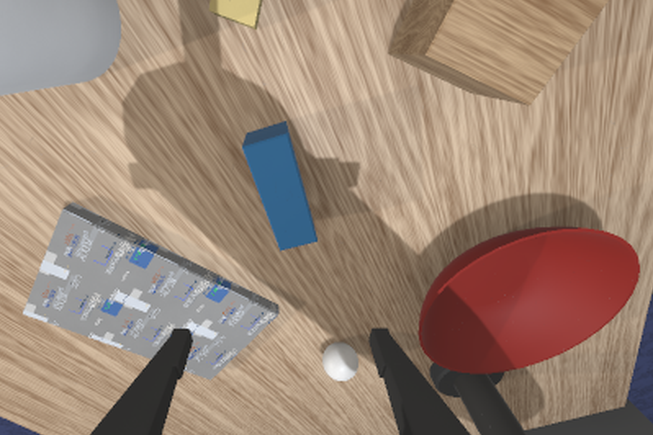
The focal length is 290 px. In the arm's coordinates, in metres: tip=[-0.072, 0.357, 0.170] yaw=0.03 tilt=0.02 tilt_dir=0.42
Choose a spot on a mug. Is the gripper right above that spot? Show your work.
Mug: pixel (0, 10)
Spot straight below the gripper: (278, 225)
Gap right in the image ≈ -0.099 m
Gap up in the image ≈ 0.122 m
Image right, in the arm's axes = (cos(yaw), sin(yaw)) = (cos(0.03), sin(0.03)) = (1.000, 0.030)
Image up, in the arm's axes = (-sin(yaw), cos(yaw)) = (-0.030, 1.000)
Move = gap right × image right + gap up × image up = -0.099 × (1.000, 0.030) + 0.122 × (-0.030, 1.000) = (-0.103, 0.119) m
Goal = tip + move = (-0.072, 0.357) + (-0.103, 0.119) = (-0.175, 0.476) m
Length of the move = √((-0.103)² + 0.119²) = 0.157 m
Lined up (within 0.02 m)? 0.157 ≥ 0.02, so no
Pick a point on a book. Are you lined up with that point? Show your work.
Book: pixel (141, 293)
Spot straight below the gripper: (278, 225)
Gap right in the image ≈ -0.136 m
Gap up in the image ≈ -0.093 m
Image right, in the arm's axes = (cos(yaw), sin(yaw)) = (cos(0.03), sin(0.03)) = (1.000, 0.030)
Image up, in the arm's axes = (-sin(yaw), cos(yaw)) = (-0.030, 1.000)
Move = gap right × image right + gap up × image up = -0.136 × (1.000, 0.030) + (-0.093) × (-0.030, 1.000) = (-0.133, -0.097) m
Goal = tip + move = (-0.072, 0.357) + (-0.133, -0.097) = (-0.205, 0.260) m
Length of the move = √((-0.133)² + (-0.097)²) = 0.165 m
Lined up (within 0.02 m)? 0.165 ≥ 0.02, so no
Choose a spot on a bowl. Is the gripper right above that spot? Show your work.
Bowl: pixel (526, 298)
Spot straight below the gripper: (278, 225)
Gap right in the image ≈ 0.273 m
Gap up in the image ≈ -0.114 m
Image right, in the arm's axes = (cos(yaw), sin(yaw)) = (cos(0.03), sin(0.03)) = (1.000, 0.030)
Image up, in the arm's axes = (-sin(yaw), cos(yaw)) = (-0.030, 1.000)
Move = gap right × image right + gap up × image up = 0.273 × (1.000, 0.030) + (-0.114) × (-0.030, 1.000) = (0.276, -0.106) m
Goal = tip + move = (-0.072, 0.357) + (0.276, -0.106) = (0.204, 0.251) m
Length of the move = √(0.276² + (-0.106)²) = 0.296 m
Lined up (within 0.02 m)? 0.296 ≥ 0.02, so no
